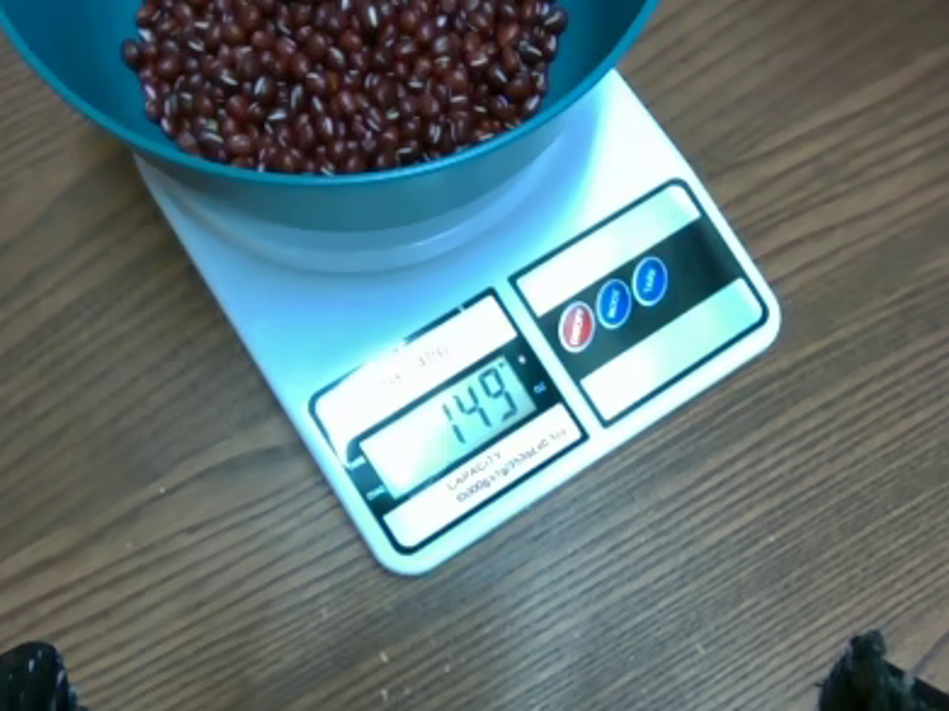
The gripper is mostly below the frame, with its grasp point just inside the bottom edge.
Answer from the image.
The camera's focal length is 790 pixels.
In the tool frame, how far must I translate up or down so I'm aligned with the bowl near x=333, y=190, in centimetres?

4.1 cm up

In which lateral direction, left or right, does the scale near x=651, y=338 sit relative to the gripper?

right

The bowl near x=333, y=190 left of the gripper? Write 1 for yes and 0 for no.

1

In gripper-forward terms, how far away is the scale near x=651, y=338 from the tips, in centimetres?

about 16.3 cm

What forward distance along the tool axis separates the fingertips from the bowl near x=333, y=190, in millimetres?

about 102 mm

